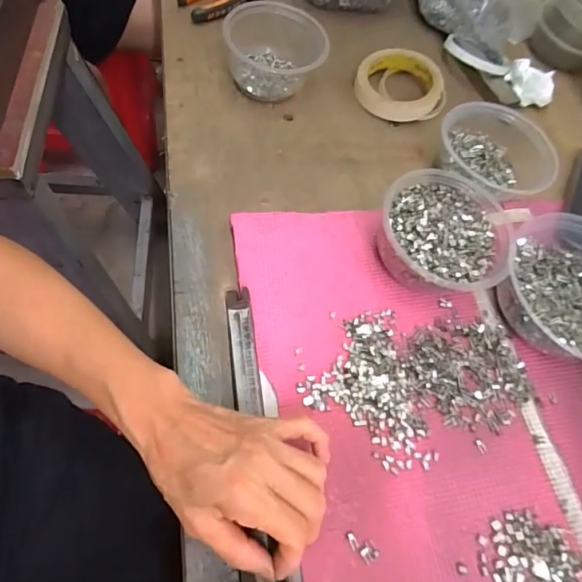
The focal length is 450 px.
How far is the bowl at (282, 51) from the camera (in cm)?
52.2
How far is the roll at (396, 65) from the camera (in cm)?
54.1
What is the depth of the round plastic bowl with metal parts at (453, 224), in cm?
41.7
